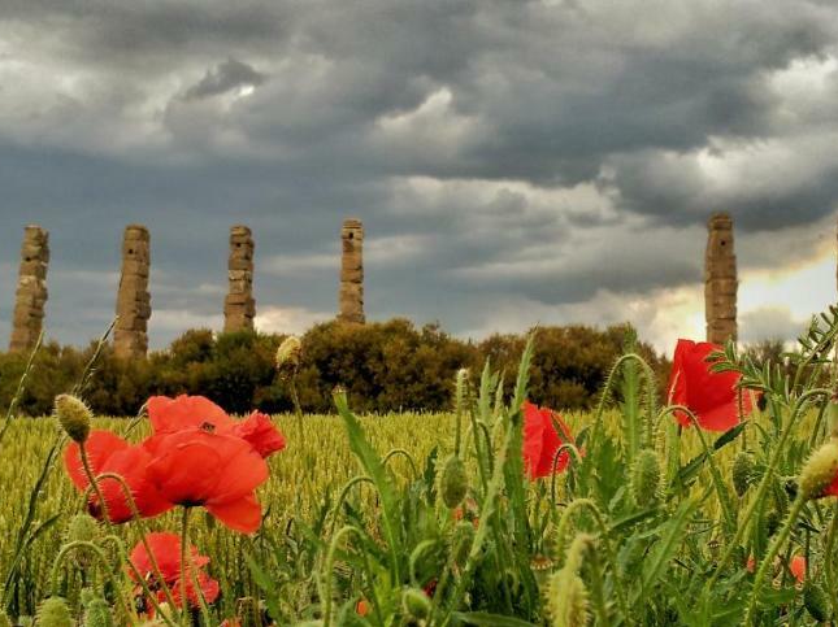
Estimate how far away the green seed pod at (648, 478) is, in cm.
112.5
